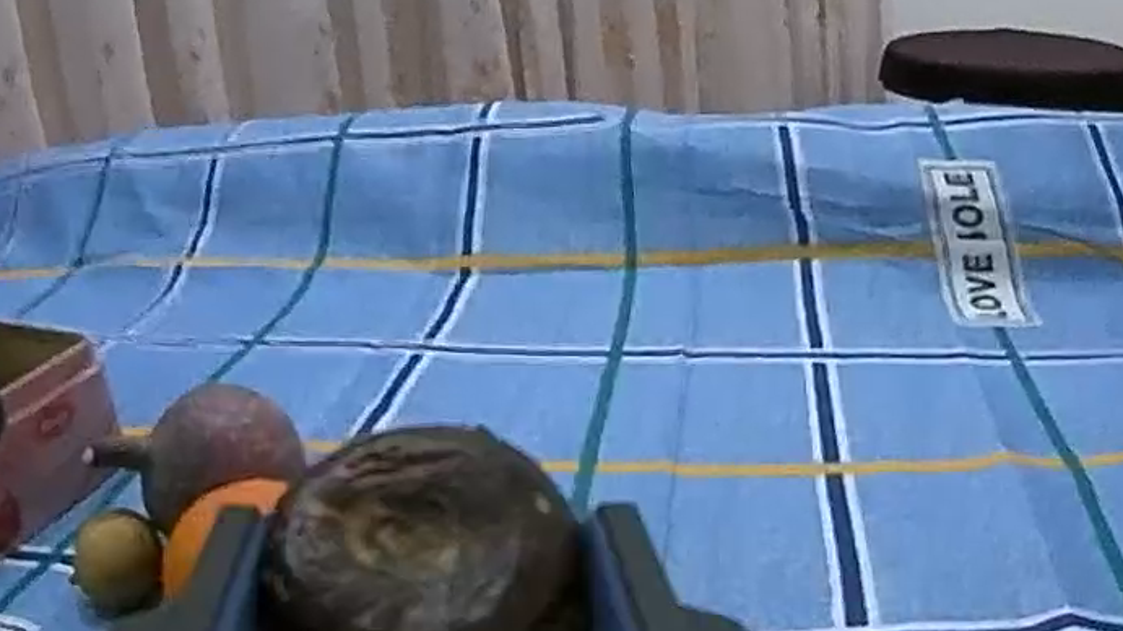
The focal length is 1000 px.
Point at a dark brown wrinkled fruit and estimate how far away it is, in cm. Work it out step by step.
Pixel: (426, 568)
Endpoints: (262, 578), (582, 578)
Size in the image = 582 − 262 = 320 px
Physical size ≈ 3.6 cm
Distance from the camera = focal length × physical size ÷ size in the image = 1000 × 3.6 ÷ 320 = 11.2 cm
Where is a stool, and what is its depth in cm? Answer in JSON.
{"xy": [1031, 69], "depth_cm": 169.8}
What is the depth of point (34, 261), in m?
0.573
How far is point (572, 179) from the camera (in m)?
0.465
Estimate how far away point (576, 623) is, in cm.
10.6
